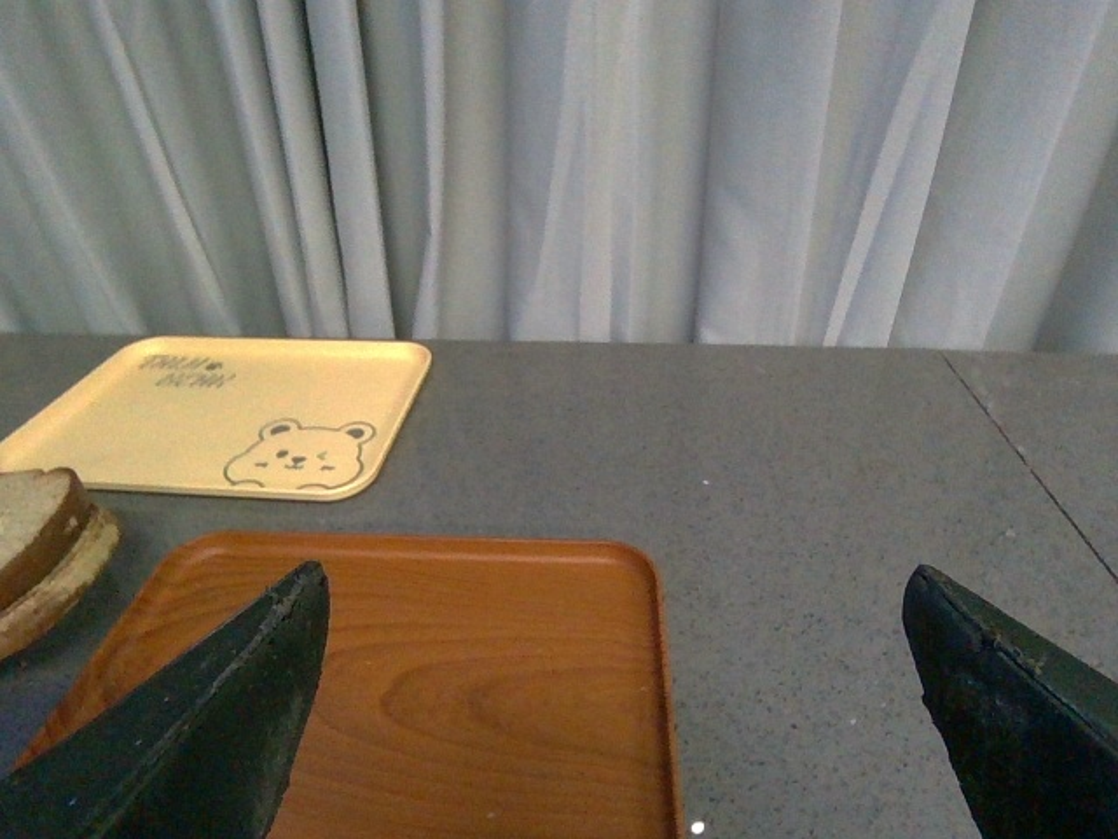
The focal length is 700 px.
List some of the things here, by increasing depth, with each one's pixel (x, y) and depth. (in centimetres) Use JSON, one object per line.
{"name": "bread slice", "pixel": [55, 540], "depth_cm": 36.3}
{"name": "brown wooden tray", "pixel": [519, 689], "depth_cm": 36.5}
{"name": "white curtain", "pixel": [944, 173], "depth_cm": 57.8}

